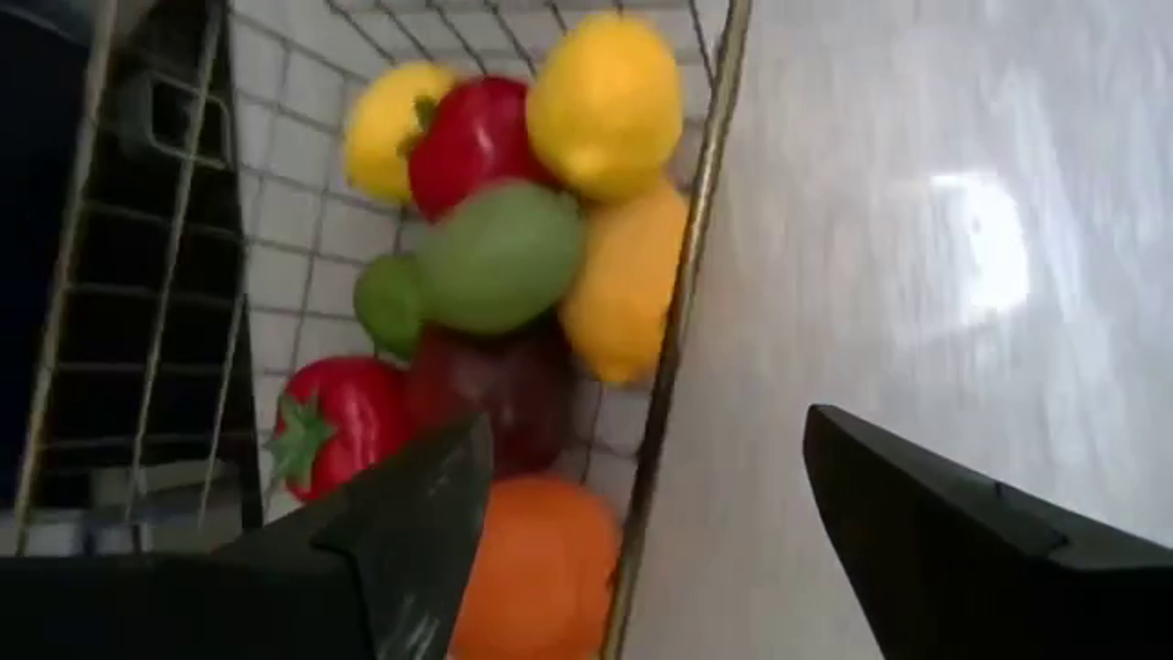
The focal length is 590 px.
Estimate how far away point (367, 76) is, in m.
0.328
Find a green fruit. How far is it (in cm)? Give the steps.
Location: (499, 255)
Opposite edges: (421, 280), (584, 236)
Span in the image = √((584 − 421)² + (280 − 236)²) = 169 px
Real span ≈ 5.5 cm
Distance = focal length × real span ÷ span in the image = 590 × 5.5 ÷ 169 = 19.2 cm
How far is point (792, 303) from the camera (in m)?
0.236
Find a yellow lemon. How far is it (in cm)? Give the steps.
Location: (605, 110)
Opposite edges: (543, 66), (673, 144)
Span in the image = √((673 − 543)² + (144 − 66)²) = 152 px
Real span ≈ 5.0 cm
Distance = focal length × real span ÷ span in the image = 590 × 5.0 ÷ 152 = 19.4 cm
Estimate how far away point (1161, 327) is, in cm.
19.2
